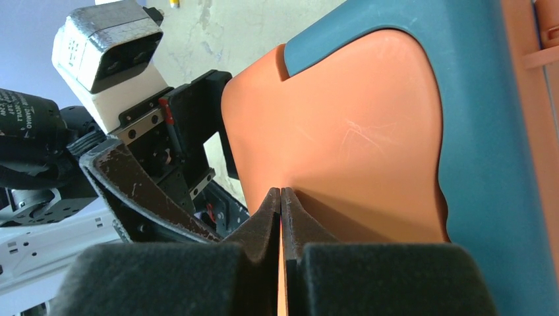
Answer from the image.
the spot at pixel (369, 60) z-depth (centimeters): 10
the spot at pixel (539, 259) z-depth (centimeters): 8
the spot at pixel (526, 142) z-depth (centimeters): 8
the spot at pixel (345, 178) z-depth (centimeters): 12
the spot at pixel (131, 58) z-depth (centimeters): 16
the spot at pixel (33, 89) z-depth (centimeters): 59
